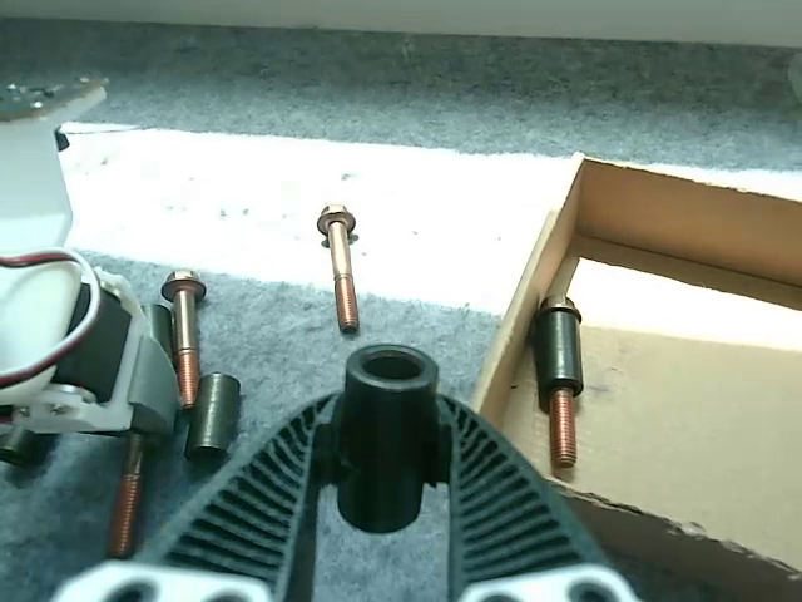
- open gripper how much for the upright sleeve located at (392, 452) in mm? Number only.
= 20
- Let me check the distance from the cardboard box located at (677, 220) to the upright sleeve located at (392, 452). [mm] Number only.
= 213
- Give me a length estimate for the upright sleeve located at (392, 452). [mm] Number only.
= 38
